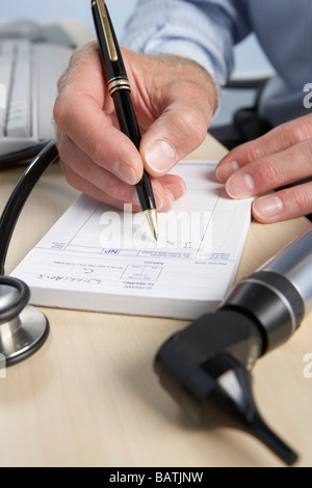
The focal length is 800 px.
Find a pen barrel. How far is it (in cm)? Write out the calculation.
Location: (135, 138)
Edge pixels: (120, 89), (150, 209)
Apparent size = sqrt((150 - 120)^2 + (209 - 89)^2) = 124 px
True size ≈ 7.0 cm
Depth = focal length * true size / apparent size = 800 * 7.0 / 124 = 45.2 cm
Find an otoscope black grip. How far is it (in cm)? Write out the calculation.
Location: (268, 305)
Edge pixels: (241, 280), (293, 331)
Apparent size = sqrt((293 - 241)^2 + (331 - 280)^2) = 73 px
True size ≈ 3.0 cm
Depth = focal length * true size / apparent size = 800 * 3.0 / 73 = 32.9 cm
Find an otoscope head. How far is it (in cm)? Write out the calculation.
Location: (217, 373)
Edge pixels: (188, 327), (286, 462)
Apparent size = sqrt((286 - 188)^2 + (462 - 327)^2) = 167 px
True size ≈ 6.4 cm
Depth = focal length * true size / apparent size = 800 * 6.4 / 167 = 30.7 cm
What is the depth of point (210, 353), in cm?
30.7
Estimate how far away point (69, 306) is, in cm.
37.7
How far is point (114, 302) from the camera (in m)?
0.37
